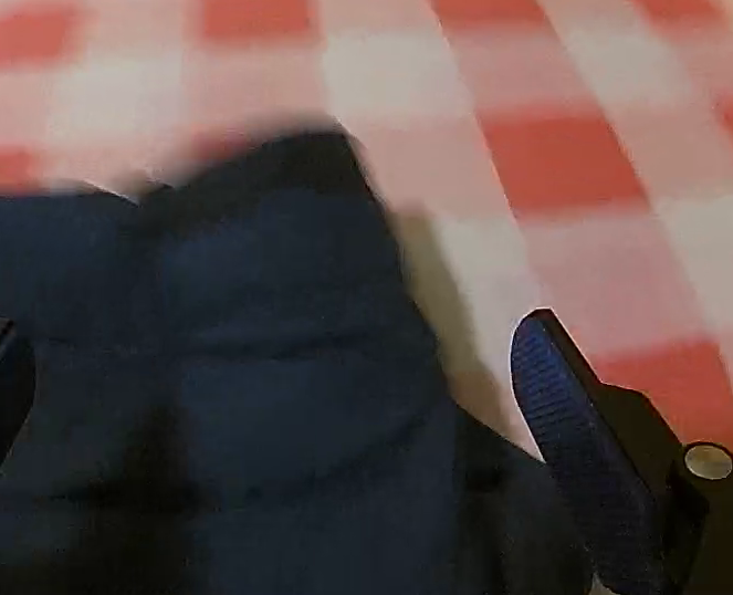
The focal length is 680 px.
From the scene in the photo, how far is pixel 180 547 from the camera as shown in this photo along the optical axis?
0.400 feet

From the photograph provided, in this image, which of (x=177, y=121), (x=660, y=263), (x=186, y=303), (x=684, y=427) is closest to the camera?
(x=186, y=303)

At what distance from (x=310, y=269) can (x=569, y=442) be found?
0.08 meters

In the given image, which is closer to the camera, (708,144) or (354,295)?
(354,295)

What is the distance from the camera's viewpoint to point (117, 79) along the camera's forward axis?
26.7 centimetres

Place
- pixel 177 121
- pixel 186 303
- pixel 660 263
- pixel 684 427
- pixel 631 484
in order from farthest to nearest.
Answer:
pixel 177 121 > pixel 660 263 > pixel 684 427 > pixel 186 303 > pixel 631 484

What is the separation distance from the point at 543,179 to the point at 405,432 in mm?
136

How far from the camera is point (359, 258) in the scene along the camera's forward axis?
0.16m

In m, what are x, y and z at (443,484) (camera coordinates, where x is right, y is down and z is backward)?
(0.016, 0.038, -0.133)

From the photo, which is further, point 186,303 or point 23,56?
point 23,56

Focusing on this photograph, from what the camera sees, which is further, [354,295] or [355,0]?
[355,0]

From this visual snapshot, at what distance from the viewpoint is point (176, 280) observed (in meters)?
0.15

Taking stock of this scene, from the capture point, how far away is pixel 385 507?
130 mm

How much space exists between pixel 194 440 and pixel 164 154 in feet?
0.47

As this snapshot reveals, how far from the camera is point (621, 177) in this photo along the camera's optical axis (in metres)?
0.24

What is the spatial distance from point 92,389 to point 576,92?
0.738 ft

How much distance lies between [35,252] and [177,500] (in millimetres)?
67

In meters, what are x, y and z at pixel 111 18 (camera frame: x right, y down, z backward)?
(-0.124, -0.133, -0.293)

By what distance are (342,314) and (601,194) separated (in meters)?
0.13

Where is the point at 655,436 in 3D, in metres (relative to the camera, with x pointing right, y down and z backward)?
(0.039, 0.020, -0.087)

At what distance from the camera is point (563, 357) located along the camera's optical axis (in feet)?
0.34

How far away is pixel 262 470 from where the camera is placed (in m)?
0.13

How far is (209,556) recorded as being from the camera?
0.399 ft
